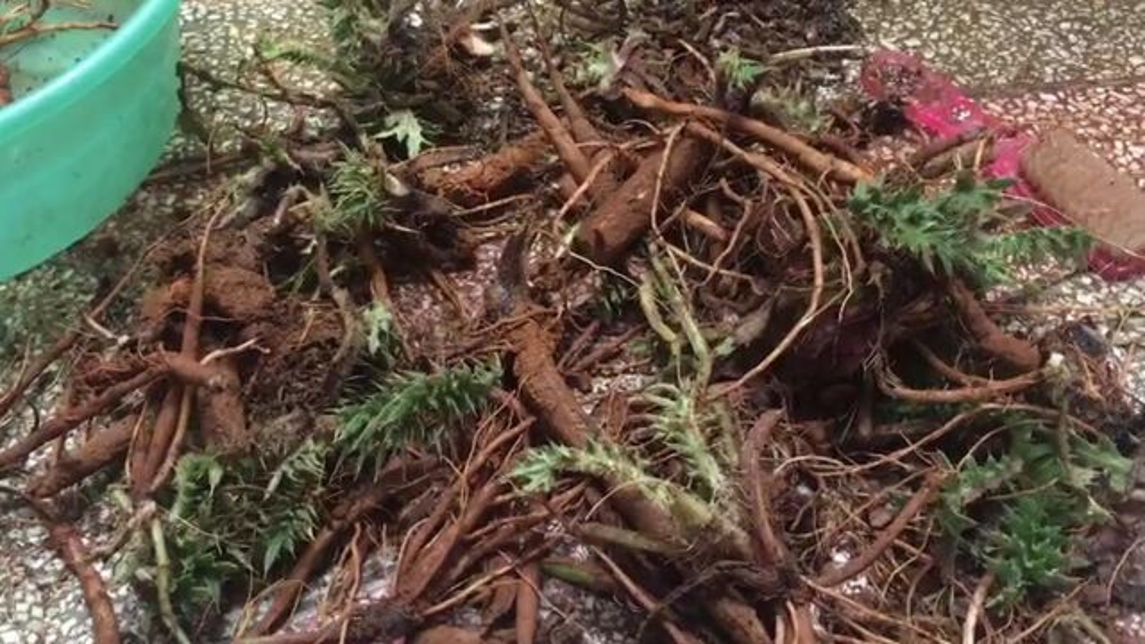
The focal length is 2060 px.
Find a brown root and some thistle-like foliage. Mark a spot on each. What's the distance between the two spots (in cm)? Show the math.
Brown root: at (759, 133), depth ≈ 152.2 cm
Thistle-like foliage: at (959, 229), depth ≈ 138.5 cm
Gap across the image ≈ 14.5 cm
Depth gap = 152.2 − 138.5 = 13.7 cm
Total distance = √(gap across the image² + depth gap²) = √(14.5² + 13.7²) = 19.9 cm
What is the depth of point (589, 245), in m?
1.512
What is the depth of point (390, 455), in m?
1.394
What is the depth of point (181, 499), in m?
1.344
